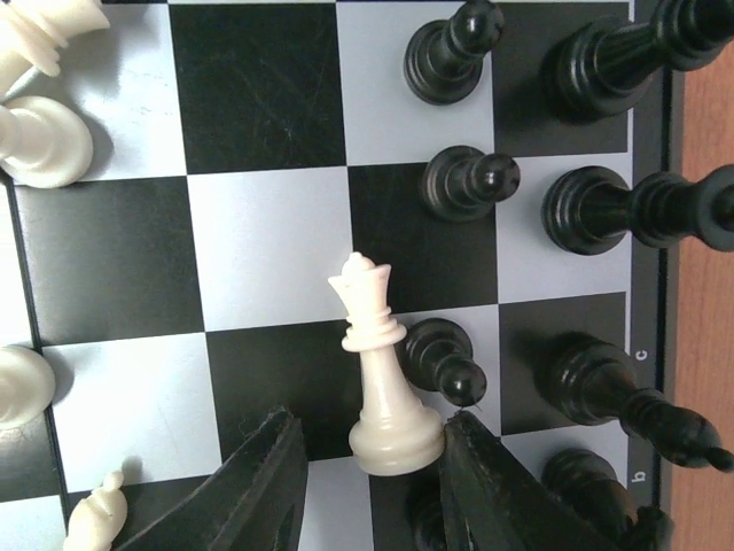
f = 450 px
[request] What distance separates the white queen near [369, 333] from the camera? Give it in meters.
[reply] Maybe 0.085 meters.
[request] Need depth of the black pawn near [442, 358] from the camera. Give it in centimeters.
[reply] I'd say 8.3 centimeters.
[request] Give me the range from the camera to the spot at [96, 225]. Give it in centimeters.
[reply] I'd say 8.7 centimeters.
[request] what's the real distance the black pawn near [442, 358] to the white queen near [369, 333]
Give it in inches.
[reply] The distance is about 0.6 inches.
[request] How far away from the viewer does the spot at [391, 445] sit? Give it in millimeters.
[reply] The spot at [391, 445] sits about 83 millimeters away.
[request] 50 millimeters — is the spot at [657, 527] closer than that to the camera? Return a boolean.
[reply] false
